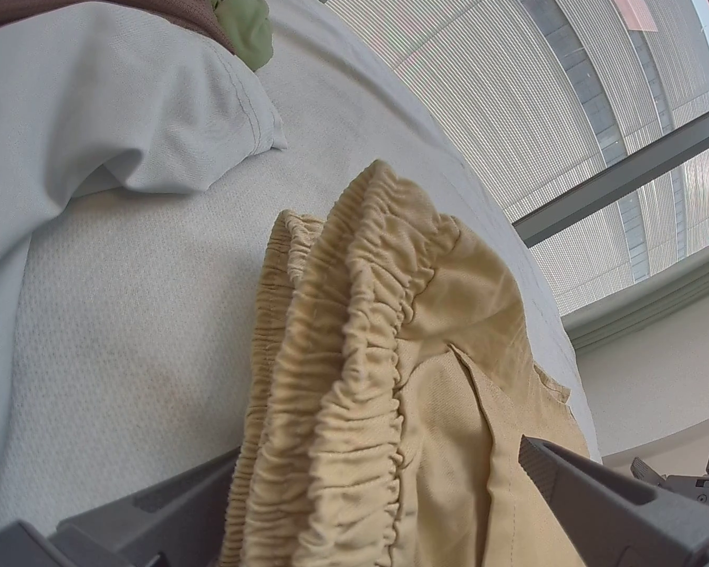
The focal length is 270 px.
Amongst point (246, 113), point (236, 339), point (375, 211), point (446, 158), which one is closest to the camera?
point (375, 211)

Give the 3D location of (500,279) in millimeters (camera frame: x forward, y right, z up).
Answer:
(91, 54, 2)

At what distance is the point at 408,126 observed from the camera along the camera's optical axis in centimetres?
41.8

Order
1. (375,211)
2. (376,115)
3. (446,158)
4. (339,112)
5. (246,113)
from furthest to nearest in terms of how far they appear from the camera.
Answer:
1. (446,158)
2. (376,115)
3. (339,112)
4. (246,113)
5. (375,211)

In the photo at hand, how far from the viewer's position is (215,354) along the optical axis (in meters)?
0.084

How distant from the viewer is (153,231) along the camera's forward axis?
0.285 ft

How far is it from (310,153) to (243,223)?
9.2 cm

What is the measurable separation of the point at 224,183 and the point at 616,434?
7.086 ft

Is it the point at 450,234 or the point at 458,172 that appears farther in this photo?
the point at 458,172

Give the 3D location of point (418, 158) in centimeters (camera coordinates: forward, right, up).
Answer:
(35.3, 8.4, 17.3)

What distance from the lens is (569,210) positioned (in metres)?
1.056

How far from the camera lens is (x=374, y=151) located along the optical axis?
0.840 feet

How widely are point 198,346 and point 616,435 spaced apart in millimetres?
2140

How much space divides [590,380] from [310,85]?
215.5 centimetres

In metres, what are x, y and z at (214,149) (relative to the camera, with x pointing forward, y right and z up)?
(0.103, -0.059, 0.056)

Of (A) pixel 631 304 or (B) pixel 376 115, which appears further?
(A) pixel 631 304

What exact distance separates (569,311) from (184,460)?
2018 mm

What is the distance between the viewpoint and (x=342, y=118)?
0.803 ft

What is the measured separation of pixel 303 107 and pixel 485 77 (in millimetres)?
1030

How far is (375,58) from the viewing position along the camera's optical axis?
695 mm

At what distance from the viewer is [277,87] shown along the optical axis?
193mm

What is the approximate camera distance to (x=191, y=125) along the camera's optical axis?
8.9 cm
